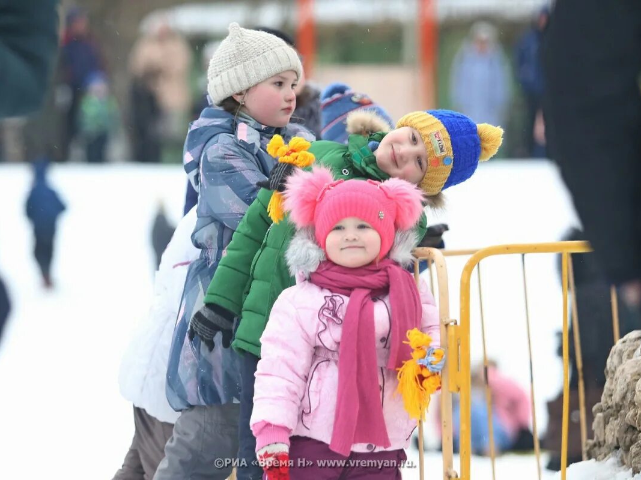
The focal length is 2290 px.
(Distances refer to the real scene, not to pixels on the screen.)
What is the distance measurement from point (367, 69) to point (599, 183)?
1210 inches

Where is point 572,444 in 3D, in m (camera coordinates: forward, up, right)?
(9.98, -0.89, 1.10)

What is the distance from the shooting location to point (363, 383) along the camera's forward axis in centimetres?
561

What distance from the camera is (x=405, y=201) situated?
5.94 m

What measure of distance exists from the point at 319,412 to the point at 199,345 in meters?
0.85

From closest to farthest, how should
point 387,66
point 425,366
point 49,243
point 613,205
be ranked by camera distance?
point 613,205 < point 425,366 < point 49,243 < point 387,66

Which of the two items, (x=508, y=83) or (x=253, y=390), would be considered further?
(x=508, y=83)

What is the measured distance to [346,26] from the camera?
120 ft

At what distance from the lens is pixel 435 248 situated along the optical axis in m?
7.25

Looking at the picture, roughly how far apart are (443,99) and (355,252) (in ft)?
95.1

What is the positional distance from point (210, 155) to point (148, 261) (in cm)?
1683

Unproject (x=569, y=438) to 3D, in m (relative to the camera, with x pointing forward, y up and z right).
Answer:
(9.94, -0.86, 1.08)

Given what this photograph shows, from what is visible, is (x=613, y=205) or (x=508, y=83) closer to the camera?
(x=613, y=205)

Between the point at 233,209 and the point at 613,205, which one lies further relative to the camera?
the point at 233,209

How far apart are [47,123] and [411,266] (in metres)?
25.3

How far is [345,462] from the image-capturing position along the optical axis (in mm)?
5754

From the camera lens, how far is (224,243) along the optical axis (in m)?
6.60

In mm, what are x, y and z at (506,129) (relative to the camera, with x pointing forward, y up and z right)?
(29838, 1434, 2422)

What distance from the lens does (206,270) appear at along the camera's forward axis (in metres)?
6.59

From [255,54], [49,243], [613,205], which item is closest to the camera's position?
[613,205]

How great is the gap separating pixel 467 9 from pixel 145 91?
27.5ft

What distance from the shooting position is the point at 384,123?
22.4 ft

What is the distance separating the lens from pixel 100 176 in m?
30.0
